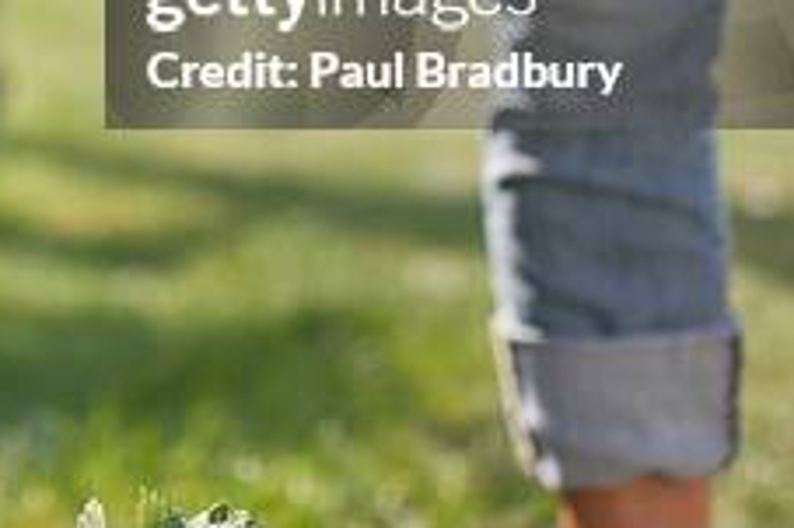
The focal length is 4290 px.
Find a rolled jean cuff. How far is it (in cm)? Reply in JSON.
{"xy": [620, 403], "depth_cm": 332.4}
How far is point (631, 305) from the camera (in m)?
3.34
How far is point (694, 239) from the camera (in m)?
3.35
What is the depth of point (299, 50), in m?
3.30
